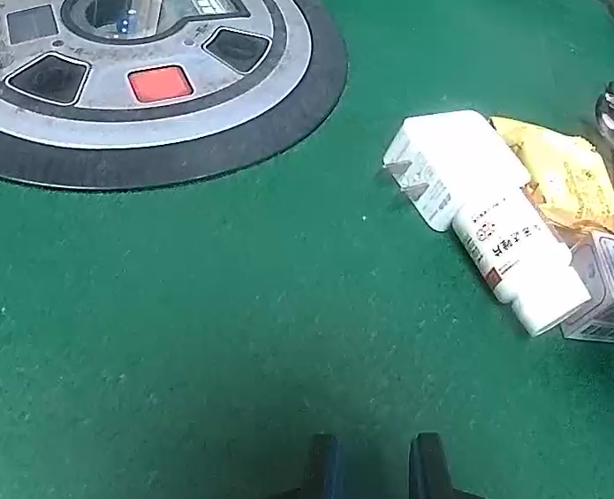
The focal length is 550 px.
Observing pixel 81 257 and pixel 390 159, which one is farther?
pixel 390 159

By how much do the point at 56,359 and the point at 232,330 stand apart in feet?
0.178

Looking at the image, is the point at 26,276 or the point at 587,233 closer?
the point at 26,276

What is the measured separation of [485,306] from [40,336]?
0.157 metres

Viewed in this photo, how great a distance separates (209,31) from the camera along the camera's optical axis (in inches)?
9.57

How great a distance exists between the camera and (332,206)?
0.203m

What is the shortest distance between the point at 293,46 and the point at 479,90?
110 millimetres

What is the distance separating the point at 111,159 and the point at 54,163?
0.84 inches

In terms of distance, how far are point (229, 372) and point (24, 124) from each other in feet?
0.402

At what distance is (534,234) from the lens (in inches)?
7.28

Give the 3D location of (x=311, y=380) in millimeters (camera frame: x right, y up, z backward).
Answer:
(1, -39, -160)

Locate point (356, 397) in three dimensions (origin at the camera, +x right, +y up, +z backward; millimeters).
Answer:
(15, -45, -161)

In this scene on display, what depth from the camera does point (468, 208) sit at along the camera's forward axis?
0.195m

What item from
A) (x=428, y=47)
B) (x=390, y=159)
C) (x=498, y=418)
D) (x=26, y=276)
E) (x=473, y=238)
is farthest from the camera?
(x=428, y=47)

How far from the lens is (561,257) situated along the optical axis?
0.605 feet

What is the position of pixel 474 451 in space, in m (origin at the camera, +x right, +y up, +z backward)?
(0.054, -0.066, -0.162)

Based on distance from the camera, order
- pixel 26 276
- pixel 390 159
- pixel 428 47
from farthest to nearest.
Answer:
pixel 428 47, pixel 390 159, pixel 26 276

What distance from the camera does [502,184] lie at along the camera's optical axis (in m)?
0.201

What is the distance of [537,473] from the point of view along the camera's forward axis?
0.163 metres

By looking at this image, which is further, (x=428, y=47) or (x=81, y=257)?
(x=428, y=47)

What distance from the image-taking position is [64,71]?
0.202m

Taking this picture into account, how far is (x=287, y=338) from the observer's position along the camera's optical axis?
16.6 centimetres

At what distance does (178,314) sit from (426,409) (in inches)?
3.30
